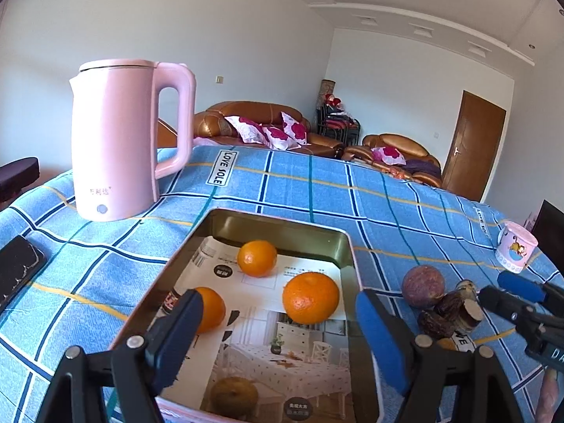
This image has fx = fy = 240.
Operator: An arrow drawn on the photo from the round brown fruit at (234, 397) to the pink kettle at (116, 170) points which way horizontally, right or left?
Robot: left
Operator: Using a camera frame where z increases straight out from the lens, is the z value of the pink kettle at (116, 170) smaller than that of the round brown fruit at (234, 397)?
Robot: no
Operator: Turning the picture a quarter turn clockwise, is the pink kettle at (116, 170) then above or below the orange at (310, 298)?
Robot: above
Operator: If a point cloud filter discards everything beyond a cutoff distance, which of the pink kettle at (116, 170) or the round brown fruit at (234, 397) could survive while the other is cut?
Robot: the round brown fruit
